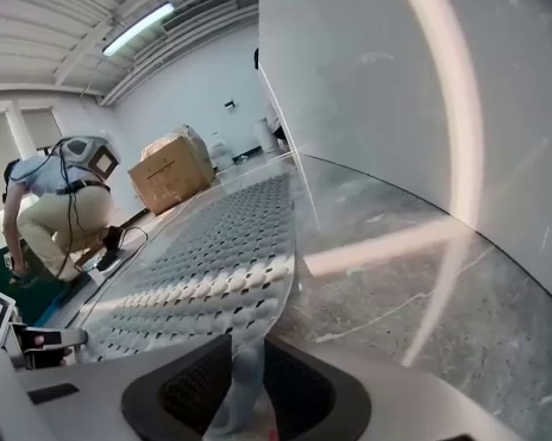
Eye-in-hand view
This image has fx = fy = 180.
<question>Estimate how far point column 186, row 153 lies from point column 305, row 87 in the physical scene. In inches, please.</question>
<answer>About 43.4 in.</answer>
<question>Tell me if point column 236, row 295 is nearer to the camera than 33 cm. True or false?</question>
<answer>true</answer>
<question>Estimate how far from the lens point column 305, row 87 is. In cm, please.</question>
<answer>48.5 cm from the camera.</answer>
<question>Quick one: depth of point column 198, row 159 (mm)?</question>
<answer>That's 1354 mm.</answer>
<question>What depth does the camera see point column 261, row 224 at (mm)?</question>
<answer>Point column 261, row 224 sits about 338 mm away.</answer>
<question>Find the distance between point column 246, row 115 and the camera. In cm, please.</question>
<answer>About 326.7 cm.</answer>
